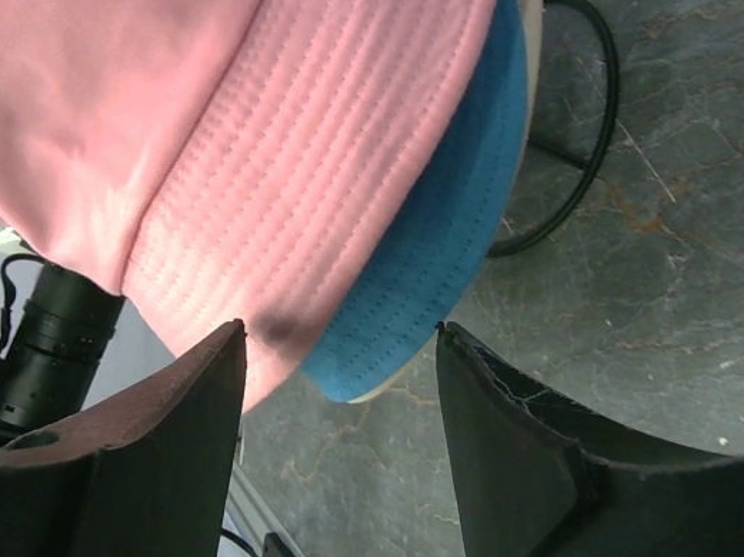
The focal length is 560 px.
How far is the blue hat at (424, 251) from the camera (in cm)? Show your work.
Physical span ~ 13.1 cm
Endpoints: (347, 400), (526, 54)
Span in pixels = sqrt((526 - 347)**2 + (400 - 54)**2) = 390 px
Depth = focal length * physical span / span in pixels = 560 * 13.1 / 390 = 18.8 cm
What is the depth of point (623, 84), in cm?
24.7
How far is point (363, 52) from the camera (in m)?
0.14
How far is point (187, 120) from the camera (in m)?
0.15
